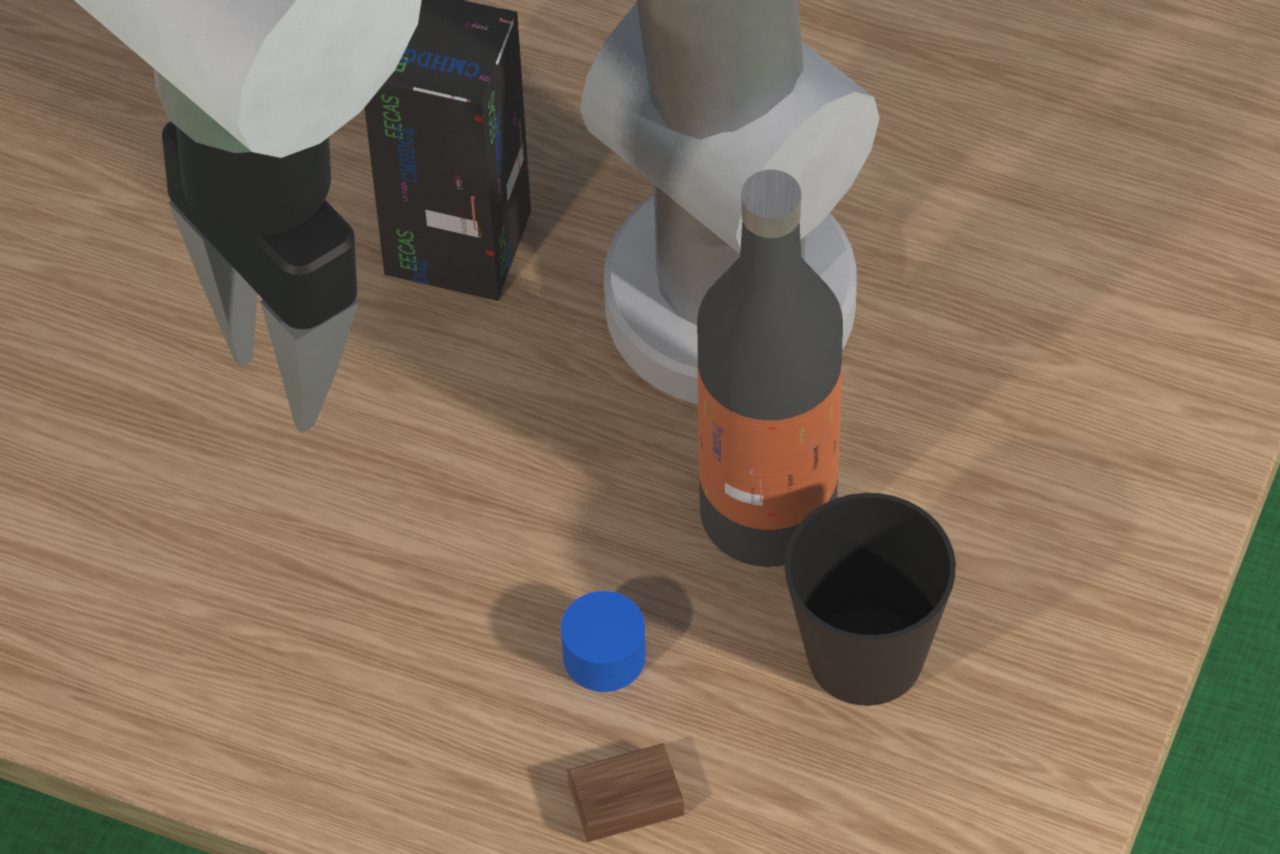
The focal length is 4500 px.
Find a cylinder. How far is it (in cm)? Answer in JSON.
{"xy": [603, 641], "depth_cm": 241.9}
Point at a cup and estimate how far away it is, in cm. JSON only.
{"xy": [868, 593], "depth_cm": 245.1}
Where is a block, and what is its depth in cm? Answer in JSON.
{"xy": [625, 792], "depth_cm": 238.3}
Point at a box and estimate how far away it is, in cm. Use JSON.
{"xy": [452, 151], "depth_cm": 246.1}
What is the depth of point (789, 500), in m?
2.422
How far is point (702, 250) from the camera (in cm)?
245.6
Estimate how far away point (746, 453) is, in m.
2.383
